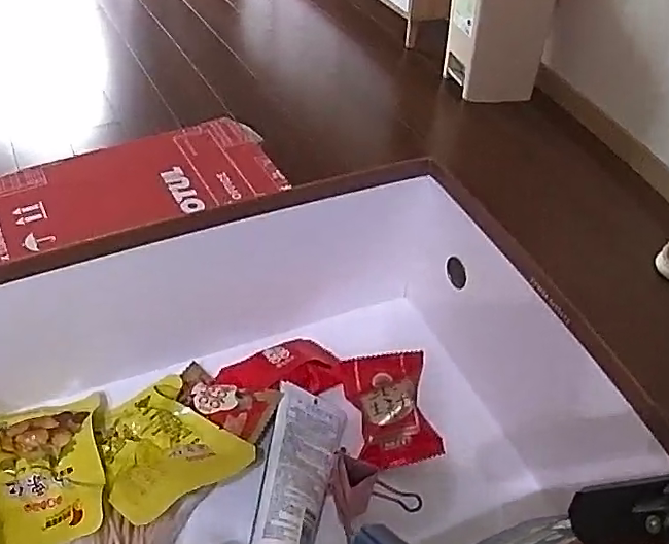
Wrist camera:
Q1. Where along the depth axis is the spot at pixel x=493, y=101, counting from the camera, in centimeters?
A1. 224.0 centimeters

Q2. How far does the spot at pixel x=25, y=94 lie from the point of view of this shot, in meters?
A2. 2.044 meters

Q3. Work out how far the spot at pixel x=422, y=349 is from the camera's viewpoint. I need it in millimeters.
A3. 470 millimeters

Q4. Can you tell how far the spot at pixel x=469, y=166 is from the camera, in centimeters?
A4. 195.9 centimeters

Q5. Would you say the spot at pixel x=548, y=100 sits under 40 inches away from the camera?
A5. no

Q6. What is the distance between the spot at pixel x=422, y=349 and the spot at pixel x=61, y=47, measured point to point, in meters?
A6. 2.169 meters

